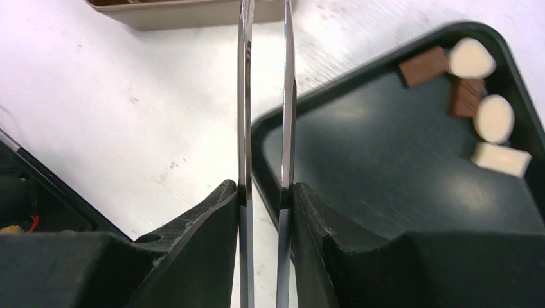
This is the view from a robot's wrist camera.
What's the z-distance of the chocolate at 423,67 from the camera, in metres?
Around 0.239 metres.

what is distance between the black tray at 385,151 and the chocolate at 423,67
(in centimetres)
Around 8.1 centimetres.

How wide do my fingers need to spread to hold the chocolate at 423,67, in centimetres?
Around 2.4 centimetres.

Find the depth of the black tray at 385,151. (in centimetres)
Around 26.9 centimetres.

